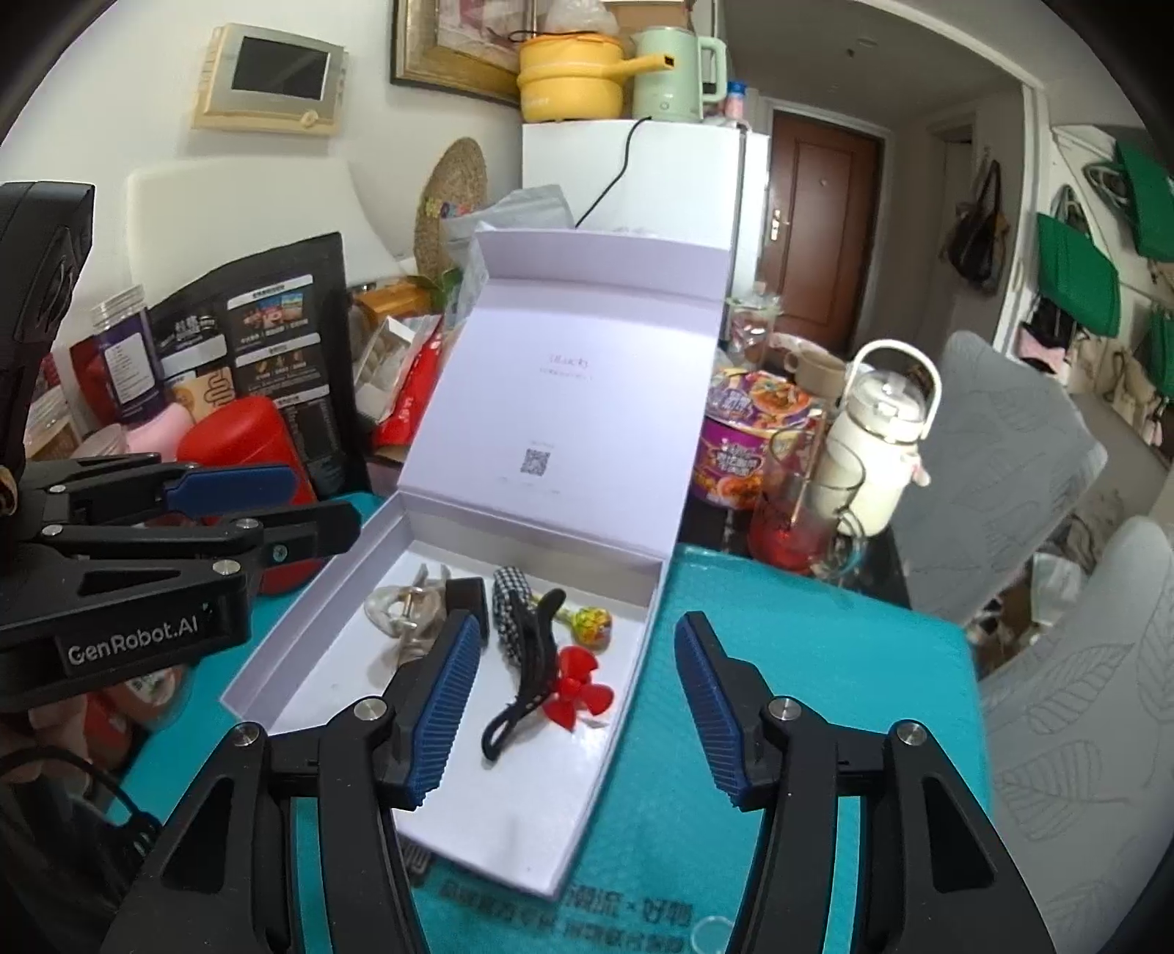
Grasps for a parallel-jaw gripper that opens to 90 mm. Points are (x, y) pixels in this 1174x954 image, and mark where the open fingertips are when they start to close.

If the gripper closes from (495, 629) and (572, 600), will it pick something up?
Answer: Yes

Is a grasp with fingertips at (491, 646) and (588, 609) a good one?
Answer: Yes

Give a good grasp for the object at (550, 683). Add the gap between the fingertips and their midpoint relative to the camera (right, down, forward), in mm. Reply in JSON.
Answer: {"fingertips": [[500, 643], [580, 613]], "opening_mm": 57, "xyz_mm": [-23, 82, 284]}

